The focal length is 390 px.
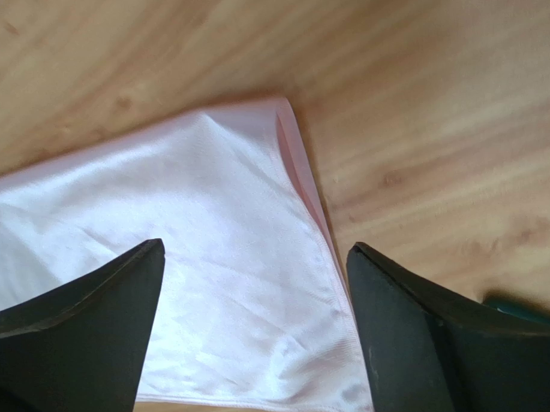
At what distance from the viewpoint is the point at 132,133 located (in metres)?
0.237

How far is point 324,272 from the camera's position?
0.243 metres

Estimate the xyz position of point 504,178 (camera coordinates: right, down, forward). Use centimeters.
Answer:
(10.9, -1.3, 18.9)

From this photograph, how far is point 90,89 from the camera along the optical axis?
0.230m

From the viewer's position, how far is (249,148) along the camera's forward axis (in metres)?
0.219

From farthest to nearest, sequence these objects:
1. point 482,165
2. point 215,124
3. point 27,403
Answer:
point 215,124 > point 482,165 > point 27,403

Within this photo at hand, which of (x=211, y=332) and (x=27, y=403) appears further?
(x=211, y=332)

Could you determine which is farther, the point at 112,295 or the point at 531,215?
the point at 531,215

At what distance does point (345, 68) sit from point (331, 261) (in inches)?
4.42

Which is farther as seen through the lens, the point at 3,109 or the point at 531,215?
the point at 3,109

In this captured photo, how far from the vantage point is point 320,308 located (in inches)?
10.11

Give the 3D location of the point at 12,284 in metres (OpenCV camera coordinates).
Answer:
(-0.246, 0.074, 0.347)

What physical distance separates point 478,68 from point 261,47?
10.0cm

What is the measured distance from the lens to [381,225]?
21.8cm

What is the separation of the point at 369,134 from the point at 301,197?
0.171 feet

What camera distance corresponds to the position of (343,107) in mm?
195

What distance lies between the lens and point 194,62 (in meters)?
0.205

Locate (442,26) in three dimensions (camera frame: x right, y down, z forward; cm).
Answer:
(7.2, -7.7, 16.8)

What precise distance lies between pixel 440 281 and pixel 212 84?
6.64 inches

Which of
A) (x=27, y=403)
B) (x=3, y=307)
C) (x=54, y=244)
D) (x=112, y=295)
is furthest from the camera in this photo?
(x=3, y=307)

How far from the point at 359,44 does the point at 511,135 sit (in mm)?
81

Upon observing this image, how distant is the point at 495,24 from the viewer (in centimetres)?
16.3

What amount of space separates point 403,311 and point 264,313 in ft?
0.625
